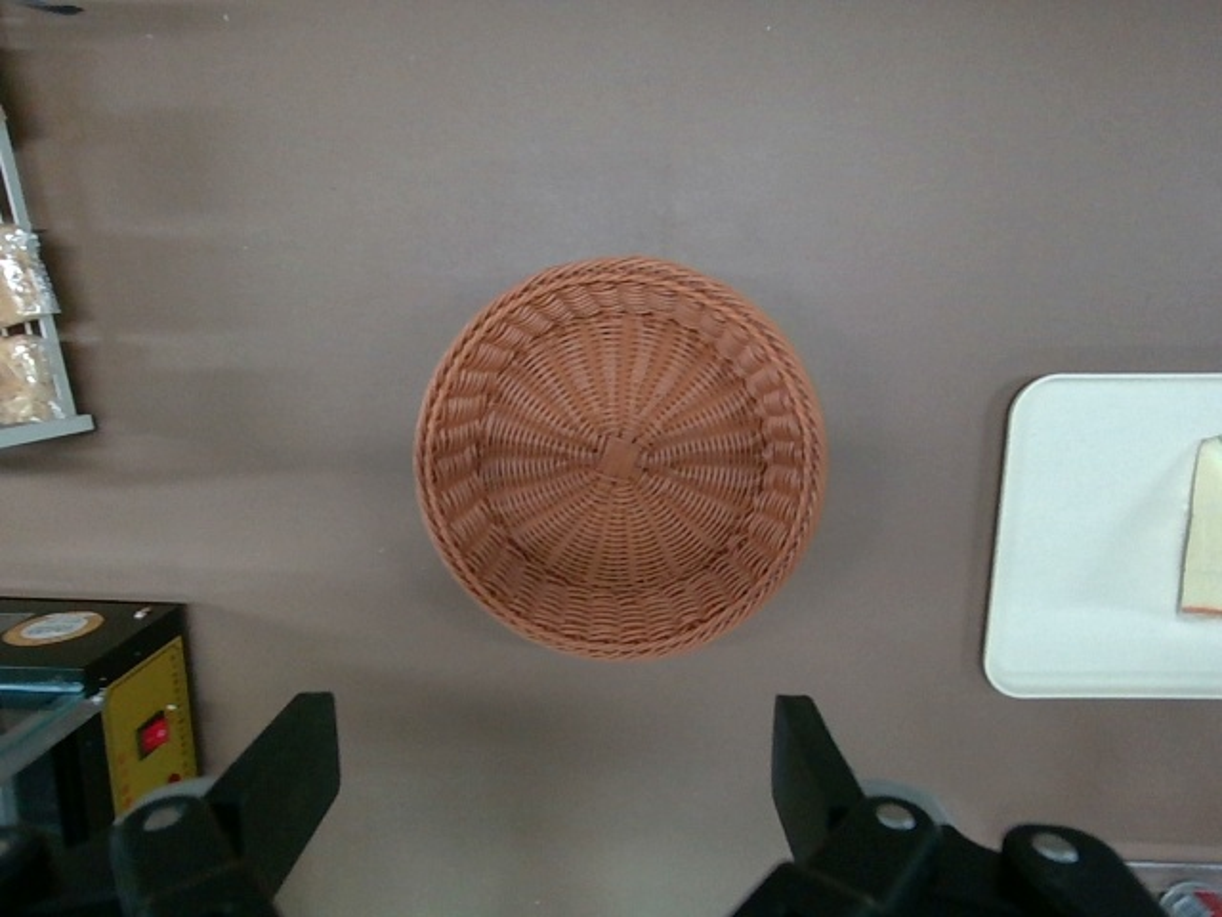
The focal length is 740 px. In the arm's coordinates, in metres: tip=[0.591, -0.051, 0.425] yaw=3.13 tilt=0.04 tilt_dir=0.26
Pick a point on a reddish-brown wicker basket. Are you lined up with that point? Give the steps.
Reddish-brown wicker basket: pixel (621, 449)
Going straight down, the gripper lands at: (618, 442)
Gap right in the image ≈ 0.003 m
Gap up in the image ≈ -0.006 m
Image right, in the arm's axes = (cos(yaw), sin(yaw)) = (cos(3.13), sin(3.13)) = (-1.000, 0.012)
Image up, in the arm's axes = (-sin(yaw), cos(yaw)) = (-0.012, -1.000)
Move = gap right · image right + gap up · image up = 0.003 · (-1.000, 0.012) + (-0.006) · (-0.012, -1.000) = (-0.003, 0.006) m
Target = tip + move = (0.591, -0.051) + (-0.003, 0.006) = (0.588, -0.045) m
Distance to move = √((-0.003)² + 0.006²) = 0.007 m
Lined up (within 0.02 m)? 0.007 < 0.02, so yes
